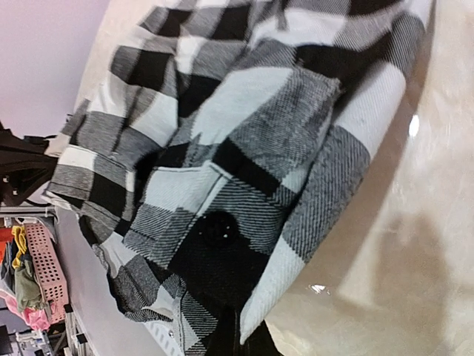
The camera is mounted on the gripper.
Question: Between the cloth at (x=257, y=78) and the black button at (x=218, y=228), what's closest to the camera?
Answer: the black button

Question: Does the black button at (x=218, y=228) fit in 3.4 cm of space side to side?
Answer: yes

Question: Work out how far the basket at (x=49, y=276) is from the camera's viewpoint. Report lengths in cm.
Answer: about 51.7 cm

